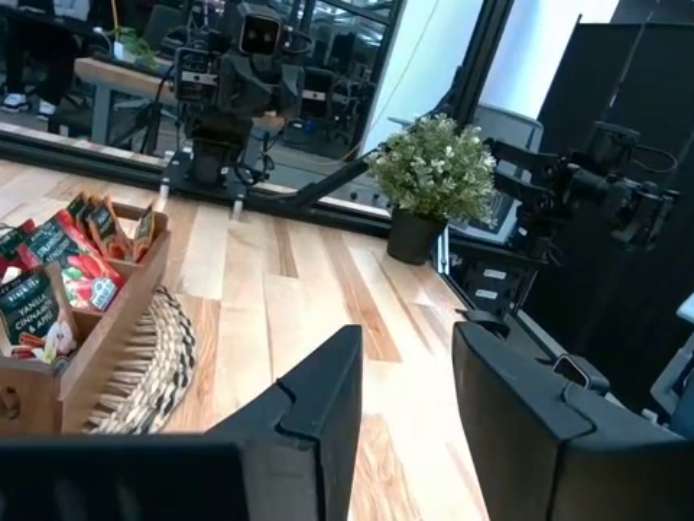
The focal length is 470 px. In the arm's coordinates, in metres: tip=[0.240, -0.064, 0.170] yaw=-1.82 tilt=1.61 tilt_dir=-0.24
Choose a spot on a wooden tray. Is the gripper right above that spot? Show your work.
Wooden tray: pixel (58, 397)
Going straight down, the gripper lands: below the image
Error right in the image ~ -0.134 m
Error up in the image ~ 0.103 m
Image right, in the arm's axes = (cos(yaw), sin(yaw)) = (cos(-1.82), sin(-1.82)) = (-0.247, -0.969)
Image up, in the arm's axes = (-sin(yaw), cos(yaw)) = (0.969, -0.247)
Move = error right * image right + error up * image up = -0.134 * (-0.247, -0.969) + 0.103 * (0.969, -0.247) = (0.133, 0.104) m
Goal = tip + move = (0.240, -0.064) + (0.133, 0.104) = (0.373, 0.040) m
Distance to move = sqrt(0.133**2 + 0.104**2) = 0.169 m
Lined up (within 0.02 m)? 0.169 >= 0.02, so no
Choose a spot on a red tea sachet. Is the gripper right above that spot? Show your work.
Red tea sachet: pixel (55, 243)
Going straight down, the gripper lands: below the image
Error right in the image ~ -0.199 m
Error up in the image ~ 0.200 m
Image right, in the arm's axes = (cos(yaw), sin(yaw)) = (cos(-1.82), sin(-1.82)) = (-0.247, -0.969)
Image up, in the arm's axes = (-sin(yaw), cos(yaw)) = (0.969, -0.247)
Move = error right * image right + error up * image up = -0.199 * (-0.247, -0.969) + 0.200 * (0.969, -0.247) = (0.243, 0.143) m
Goal = tip + move = (0.240, -0.064) + (0.243, 0.143) = (0.483, 0.079) m
Distance to move = sqrt(0.243**2 + 0.143**2) = 0.282 m
Lined up (within 0.02 m)? 0.282 >= 0.02, so no
